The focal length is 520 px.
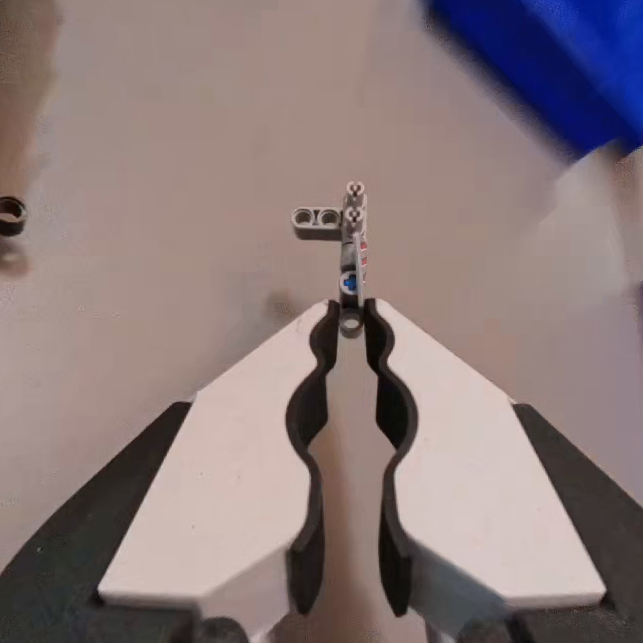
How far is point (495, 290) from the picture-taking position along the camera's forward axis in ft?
0.89

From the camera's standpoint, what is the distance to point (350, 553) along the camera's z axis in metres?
0.16

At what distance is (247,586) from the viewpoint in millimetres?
65

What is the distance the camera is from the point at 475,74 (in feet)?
1.16

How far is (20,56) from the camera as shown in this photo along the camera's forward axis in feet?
0.55

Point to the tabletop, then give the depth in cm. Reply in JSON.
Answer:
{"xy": [202, 68], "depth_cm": 21.0}

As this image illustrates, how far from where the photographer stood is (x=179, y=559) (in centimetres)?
6.7

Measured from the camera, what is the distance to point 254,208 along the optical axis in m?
0.20

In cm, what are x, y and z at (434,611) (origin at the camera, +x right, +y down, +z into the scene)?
(1.6, 4.1, 6.9)

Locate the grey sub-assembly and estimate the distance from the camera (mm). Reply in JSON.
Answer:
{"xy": [347, 232], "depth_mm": 148}

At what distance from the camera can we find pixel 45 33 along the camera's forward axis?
0.18 metres
